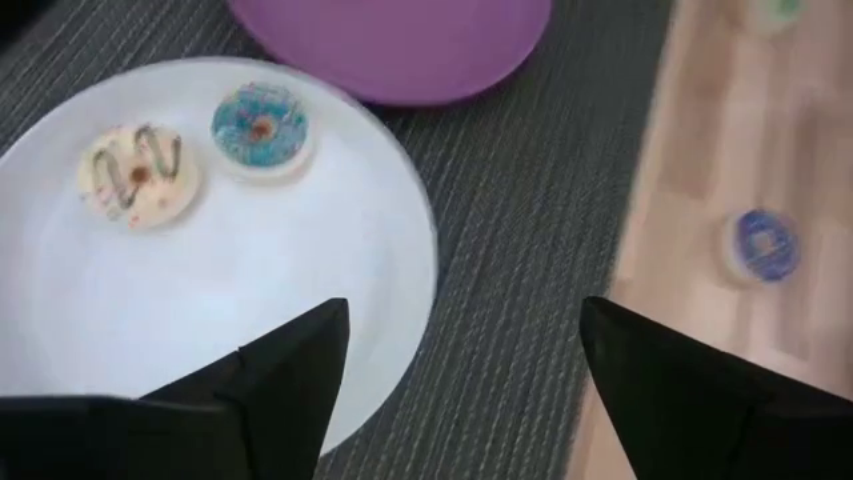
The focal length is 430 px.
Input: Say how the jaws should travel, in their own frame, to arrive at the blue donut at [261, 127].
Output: 9.4 centimeters left, then 3.7 centimeters up, then 12.3 centimeters forward
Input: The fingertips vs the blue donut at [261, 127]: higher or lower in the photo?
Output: lower
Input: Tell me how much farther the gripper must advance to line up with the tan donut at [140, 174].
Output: 9.8 centimeters
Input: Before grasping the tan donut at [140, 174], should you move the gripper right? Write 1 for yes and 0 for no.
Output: 0
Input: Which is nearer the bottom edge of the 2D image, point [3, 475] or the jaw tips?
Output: point [3, 475]
